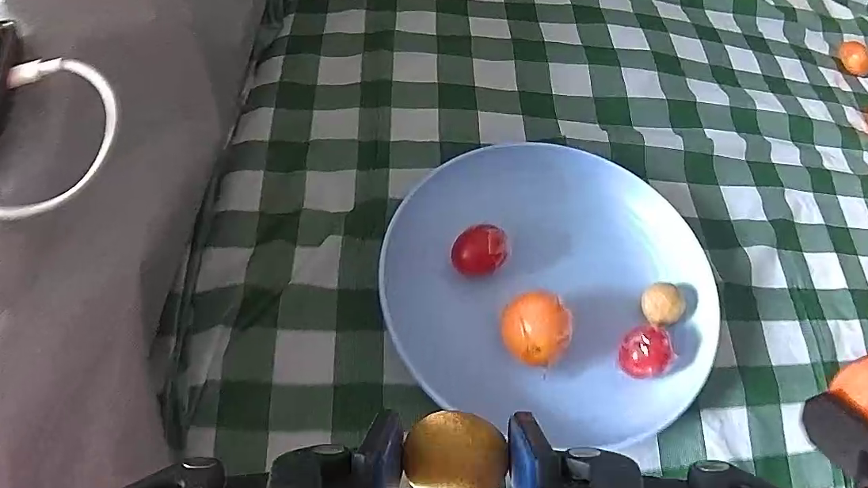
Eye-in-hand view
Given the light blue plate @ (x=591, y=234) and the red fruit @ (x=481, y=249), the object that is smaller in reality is the red fruit.
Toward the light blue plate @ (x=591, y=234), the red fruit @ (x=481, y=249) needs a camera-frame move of 7 cm to the right, 1 cm up and 4 cm forward.
